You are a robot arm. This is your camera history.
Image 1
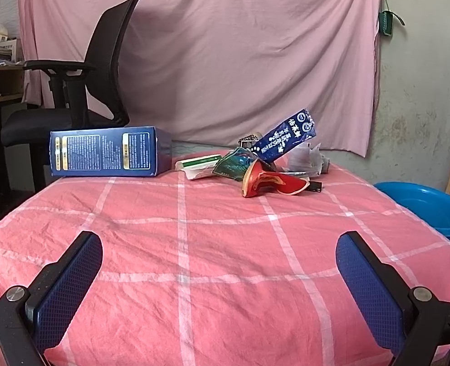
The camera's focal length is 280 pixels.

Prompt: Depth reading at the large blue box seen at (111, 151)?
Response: 391 mm

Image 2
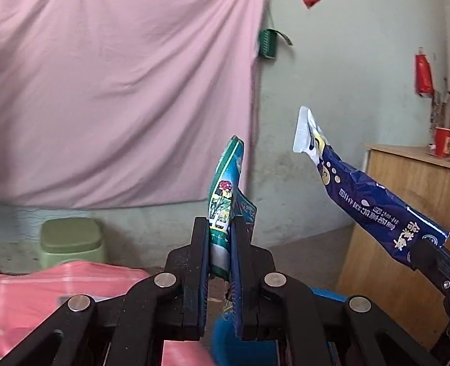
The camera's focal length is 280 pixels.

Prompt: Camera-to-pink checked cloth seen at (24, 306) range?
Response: 263 mm

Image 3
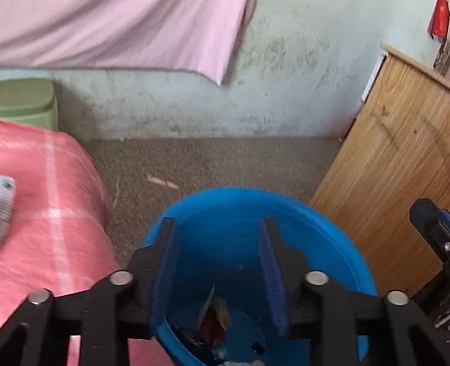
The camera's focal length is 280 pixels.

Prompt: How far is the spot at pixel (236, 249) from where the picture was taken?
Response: 412 mm

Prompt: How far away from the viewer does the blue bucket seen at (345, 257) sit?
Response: 326 mm

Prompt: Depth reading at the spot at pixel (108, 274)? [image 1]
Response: 214 mm

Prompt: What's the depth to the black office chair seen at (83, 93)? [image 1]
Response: 706 mm

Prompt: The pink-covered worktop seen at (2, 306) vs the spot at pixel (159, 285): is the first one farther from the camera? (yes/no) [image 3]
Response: yes

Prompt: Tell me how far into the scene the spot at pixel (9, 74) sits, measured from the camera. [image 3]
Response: 682 mm

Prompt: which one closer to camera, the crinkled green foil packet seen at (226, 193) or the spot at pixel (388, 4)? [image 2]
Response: the crinkled green foil packet seen at (226, 193)

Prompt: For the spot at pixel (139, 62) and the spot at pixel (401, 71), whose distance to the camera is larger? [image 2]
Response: the spot at pixel (401, 71)

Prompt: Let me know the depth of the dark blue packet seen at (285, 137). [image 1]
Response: 352 mm

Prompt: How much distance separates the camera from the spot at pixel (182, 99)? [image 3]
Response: 1130 mm

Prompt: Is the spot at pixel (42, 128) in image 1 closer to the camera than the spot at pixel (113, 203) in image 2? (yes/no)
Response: yes

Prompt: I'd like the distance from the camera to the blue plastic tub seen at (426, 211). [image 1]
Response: 570 mm

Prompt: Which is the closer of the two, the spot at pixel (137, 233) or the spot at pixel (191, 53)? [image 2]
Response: the spot at pixel (191, 53)

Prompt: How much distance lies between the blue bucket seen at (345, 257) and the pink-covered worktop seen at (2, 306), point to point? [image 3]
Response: 355 mm

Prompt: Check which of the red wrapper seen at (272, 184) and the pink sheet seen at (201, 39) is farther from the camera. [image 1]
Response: the pink sheet

